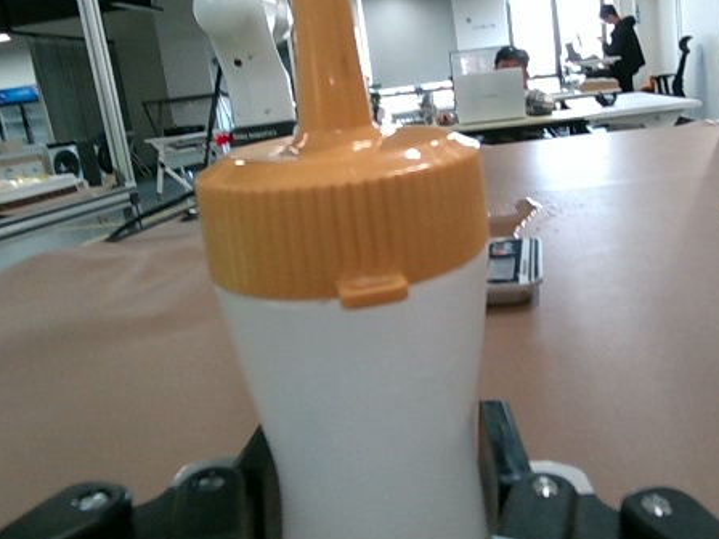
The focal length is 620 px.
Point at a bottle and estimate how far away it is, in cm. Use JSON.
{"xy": [345, 228], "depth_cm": 9.8}
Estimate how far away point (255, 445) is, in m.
0.131
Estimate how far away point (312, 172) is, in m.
0.100
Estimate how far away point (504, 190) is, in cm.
100.9
